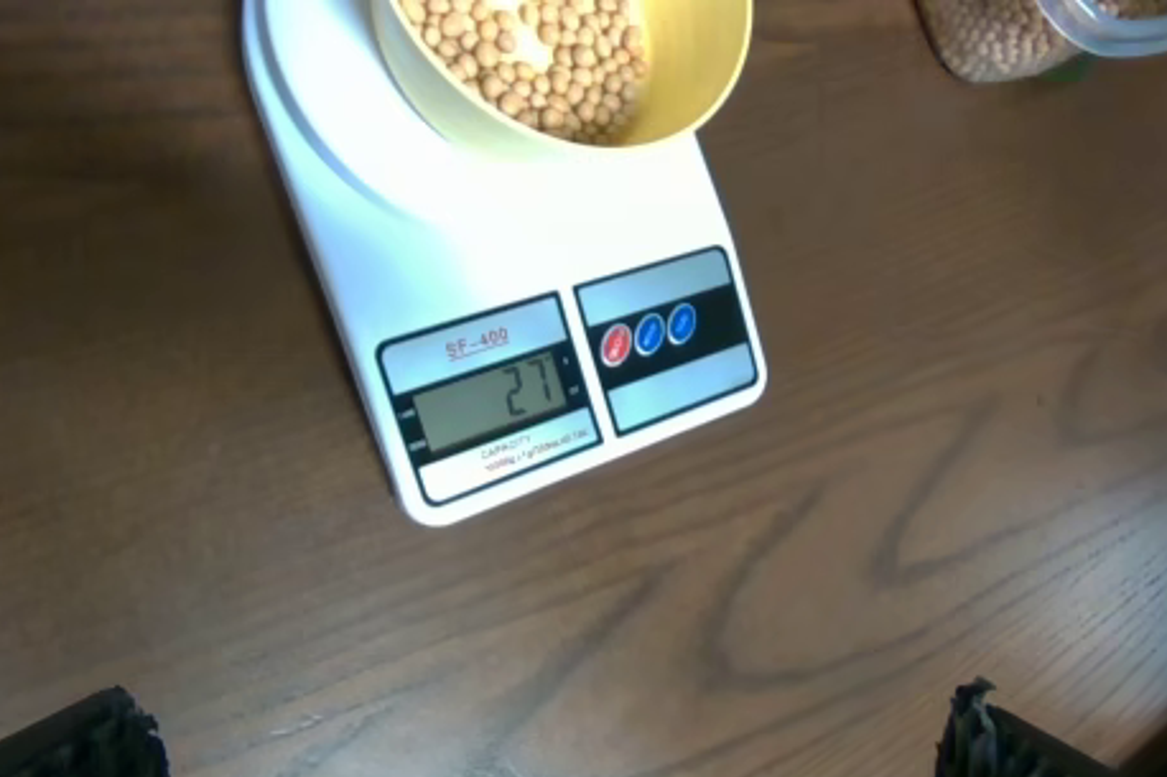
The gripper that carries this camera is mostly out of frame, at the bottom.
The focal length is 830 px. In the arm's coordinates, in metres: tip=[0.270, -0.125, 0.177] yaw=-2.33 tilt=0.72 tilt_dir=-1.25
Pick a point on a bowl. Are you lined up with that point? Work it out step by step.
Bowl: pixel (686, 90)
Where the gripper would land if it went straight down: (329, 648)
Gap right in the picture ≈ 0.092 m
Gap up in the picture ≈ 0.177 m
Picture right, in the arm's axes = (cos(yaw), sin(yaw)) = (cos(-2.33), sin(-2.33)) = (-0.688, -0.725)
Picture up, in the arm's axes = (-sin(yaw), cos(yaw)) = (0.725, -0.688)
Move = gap right * picture right + gap up * picture up = 0.092 * (-0.688, -0.725) + 0.177 * (0.725, -0.688) = (0.065, -0.188) m
New position = tip + move = (0.270, -0.125) + (0.065, -0.188) = (0.335, -0.313) m
Length of the move = sqrt(0.065^2 + (-0.188)^2) = 0.199 m
Lined up (within 0.02 m)? 0.199 >= 0.02, so no
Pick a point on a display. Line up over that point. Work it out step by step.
Display: pixel (510, 393)
Where the gripper would land if it went straight down: (329, 648)
Gap right in the picture ≈ 0.052 m
Gap up in the picture ≈ 0.084 m
Picture right, in the arm's axes = (cos(yaw), sin(yaw)) = (cos(-2.33), sin(-2.33)) = (-0.688, -0.725)
Picture up, in the arm's axes = (-sin(yaw), cos(yaw)) = (0.725, -0.688)
Move = gap right * picture right + gap up * picture up = 0.052 * (-0.688, -0.725) + 0.084 * (0.725, -0.688) = (0.025, -0.095) m
New position = tip + move = (0.270, -0.125) + (0.025, -0.095) = (0.295, -0.220) m
Length of the move = sqrt(0.025^2 + (-0.095)^2) = 0.098 m
Lined up to begin with (within 0.02 m)? 0.098 >= 0.02, so no
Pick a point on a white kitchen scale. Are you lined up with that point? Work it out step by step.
White kitchen scale: pixel (533, 284)
Where the gripper would land if it went straight down: (329, 648)
Gap right in the picture ≈ 0.058 m
Gap up in the picture ≈ 0.122 m
Picture right, in the arm's axes = (cos(yaw), sin(yaw)) = (cos(-2.33), sin(-2.33)) = (-0.688, -0.725)
Picture up, in the arm's axes = (-sin(yaw), cos(yaw)) = (0.725, -0.688)
Move = gap right * picture right + gap up * picture up = 0.058 * (-0.688, -0.725) + 0.122 * (0.725, -0.688) = (0.049, -0.126) m
New position = tip + move = (0.270, -0.125) + (0.049, -0.126) = (0.319, -0.251) m
Length of the move = sqrt(0.049^2 + (-0.126)^2) = 0.135 m
Lined up (within 0.02 m)? 0.135 >= 0.02, so no
